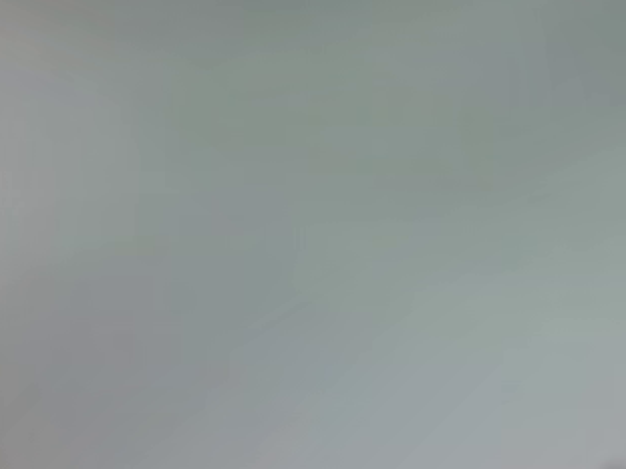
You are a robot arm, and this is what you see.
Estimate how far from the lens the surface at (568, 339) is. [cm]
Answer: Roughly 22.9 cm from the viewpoint.
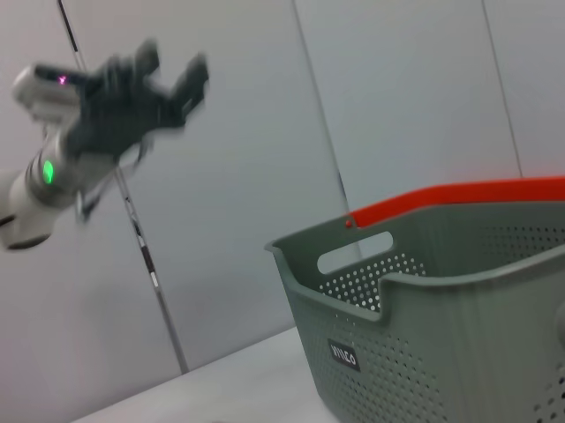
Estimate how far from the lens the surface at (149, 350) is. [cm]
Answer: Roughly 82.9 cm from the viewpoint.
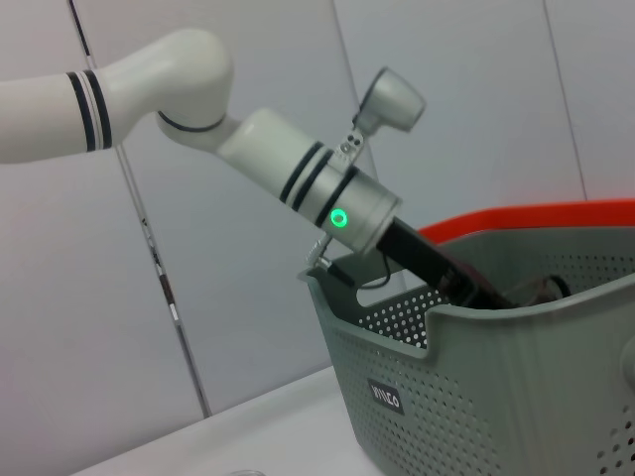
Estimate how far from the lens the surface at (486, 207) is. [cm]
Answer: Roughly 74.1 cm from the viewpoint.
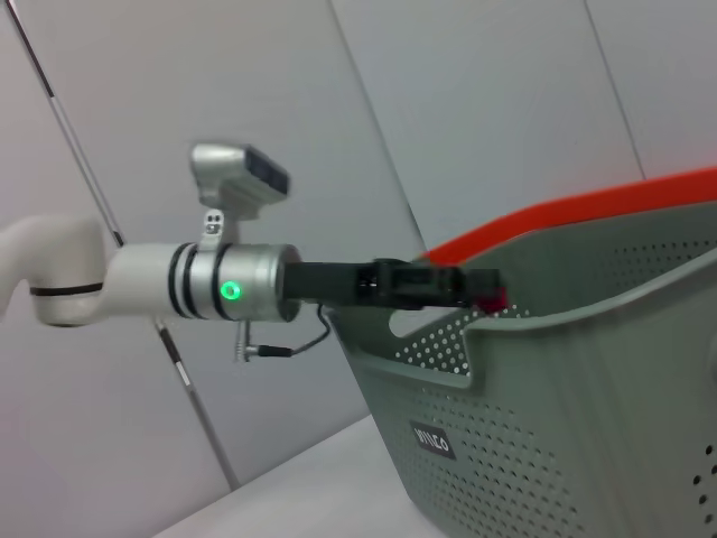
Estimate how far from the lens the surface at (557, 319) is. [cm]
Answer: Roughly 29.2 cm from the viewpoint.
